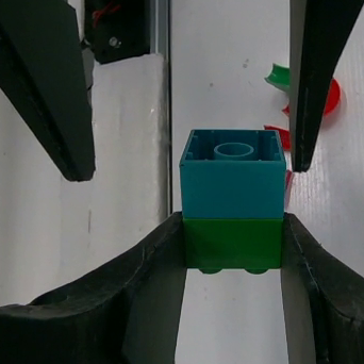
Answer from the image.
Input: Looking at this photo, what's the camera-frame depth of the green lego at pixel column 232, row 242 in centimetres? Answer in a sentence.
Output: In this image, the depth of the green lego at pixel column 232, row 242 is roughly 13.3 centimetres.
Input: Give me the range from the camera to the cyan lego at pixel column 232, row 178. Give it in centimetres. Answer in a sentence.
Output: The camera depth at the cyan lego at pixel column 232, row 178 is 12.4 centimetres.
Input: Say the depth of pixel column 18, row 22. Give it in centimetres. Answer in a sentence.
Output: From where the picture was taken, pixel column 18, row 22 is about 10.9 centimetres away.
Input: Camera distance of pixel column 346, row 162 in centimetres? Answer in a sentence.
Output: Relative to the camera, pixel column 346, row 162 sits at a depth of 33.1 centimetres.
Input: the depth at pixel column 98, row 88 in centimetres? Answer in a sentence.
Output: The camera depth at pixel column 98, row 88 is 48.5 centimetres.
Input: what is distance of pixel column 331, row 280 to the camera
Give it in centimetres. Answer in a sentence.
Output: Judging by eye, pixel column 331, row 280 is 8.3 centimetres from the camera.
